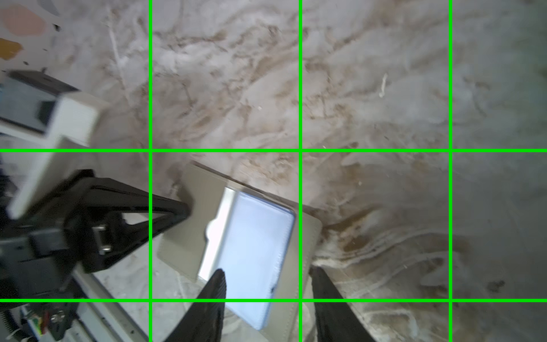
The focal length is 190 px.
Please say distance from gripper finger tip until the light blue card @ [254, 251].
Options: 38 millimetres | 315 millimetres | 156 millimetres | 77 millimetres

77 millimetres

